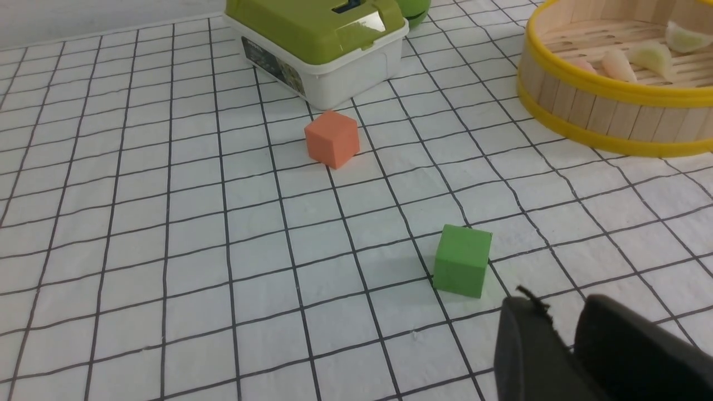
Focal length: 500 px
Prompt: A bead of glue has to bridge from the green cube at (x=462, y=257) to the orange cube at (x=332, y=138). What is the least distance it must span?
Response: Roughly 13.7cm

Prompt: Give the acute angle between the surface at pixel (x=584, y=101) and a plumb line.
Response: Roughly 1°

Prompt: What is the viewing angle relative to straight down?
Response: Roughly 46°

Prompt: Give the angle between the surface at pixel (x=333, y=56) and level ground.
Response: Roughly 78°

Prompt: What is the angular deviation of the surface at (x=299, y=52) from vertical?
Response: Roughly 14°

